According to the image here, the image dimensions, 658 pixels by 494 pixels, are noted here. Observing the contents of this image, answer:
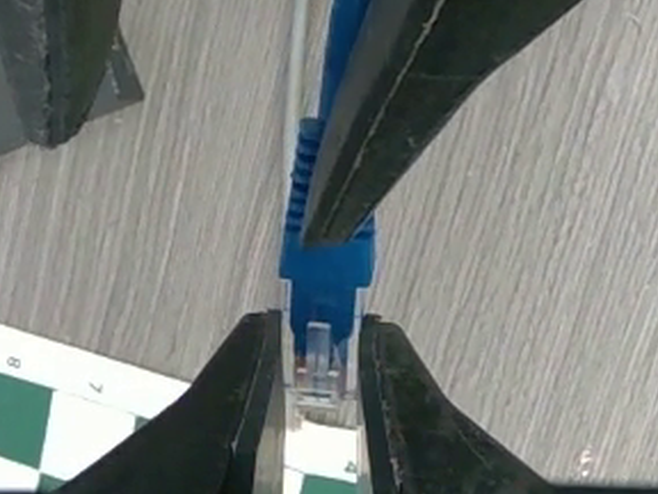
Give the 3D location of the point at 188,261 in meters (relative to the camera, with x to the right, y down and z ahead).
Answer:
(-0.055, 0.006, 0.391)

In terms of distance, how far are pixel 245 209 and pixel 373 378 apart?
275mm

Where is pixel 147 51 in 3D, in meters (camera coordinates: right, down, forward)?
(-0.071, -0.076, 0.382)

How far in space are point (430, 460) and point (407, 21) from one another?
0.04m

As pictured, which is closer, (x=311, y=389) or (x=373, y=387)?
(x=373, y=387)

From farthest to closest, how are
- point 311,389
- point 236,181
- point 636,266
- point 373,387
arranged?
1. point 236,181
2. point 636,266
3. point 311,389
4. point 373,387

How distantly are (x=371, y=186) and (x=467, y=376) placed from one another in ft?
0.89

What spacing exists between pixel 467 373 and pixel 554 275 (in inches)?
1.95

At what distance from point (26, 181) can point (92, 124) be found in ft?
0.12

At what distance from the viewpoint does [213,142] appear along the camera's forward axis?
382 millimetres

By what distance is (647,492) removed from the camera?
35 mm

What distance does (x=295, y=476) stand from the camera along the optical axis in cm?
39.1

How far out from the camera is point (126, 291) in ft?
1.31

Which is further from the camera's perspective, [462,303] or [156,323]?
[156,323]

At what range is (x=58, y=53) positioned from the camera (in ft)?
0.33

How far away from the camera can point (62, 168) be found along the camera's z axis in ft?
1.30

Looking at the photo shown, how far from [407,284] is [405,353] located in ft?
0.82

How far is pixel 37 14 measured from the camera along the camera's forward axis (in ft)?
0.31

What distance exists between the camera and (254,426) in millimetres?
99

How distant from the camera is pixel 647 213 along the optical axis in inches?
13.77

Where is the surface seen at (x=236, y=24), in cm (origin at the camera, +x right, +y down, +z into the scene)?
(-3.5, -8.5, 37.4)

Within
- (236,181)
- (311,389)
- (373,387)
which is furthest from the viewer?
(236,181)
